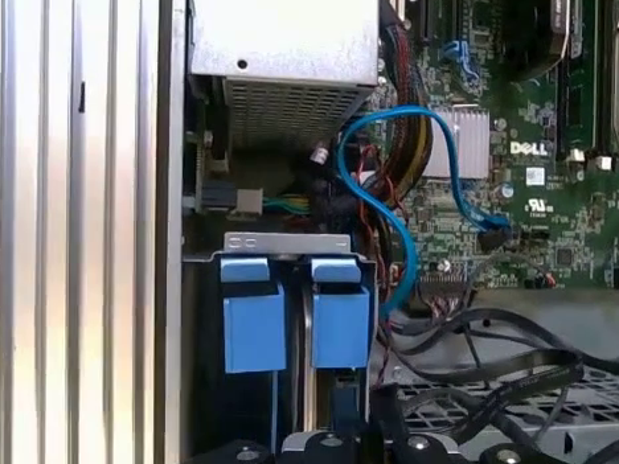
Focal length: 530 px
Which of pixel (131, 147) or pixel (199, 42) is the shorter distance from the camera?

Pixel (199, 42)

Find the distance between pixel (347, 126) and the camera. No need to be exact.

About 0.23 meters

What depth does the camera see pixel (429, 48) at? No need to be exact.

About 0.33 meters

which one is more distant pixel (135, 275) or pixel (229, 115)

Pixel (135, 275)

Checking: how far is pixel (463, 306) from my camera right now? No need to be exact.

About 0.32 meters

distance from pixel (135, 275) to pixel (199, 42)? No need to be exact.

About 0.19 meters

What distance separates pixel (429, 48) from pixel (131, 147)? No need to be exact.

About 0.19 meters

